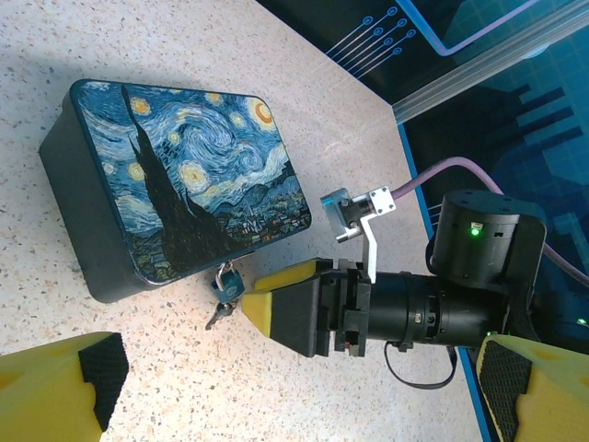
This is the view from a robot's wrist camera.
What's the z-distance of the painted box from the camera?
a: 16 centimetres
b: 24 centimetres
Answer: b
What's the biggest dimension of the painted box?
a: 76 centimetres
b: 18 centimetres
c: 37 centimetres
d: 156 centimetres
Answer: b
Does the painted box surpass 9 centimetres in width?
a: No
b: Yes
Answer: b
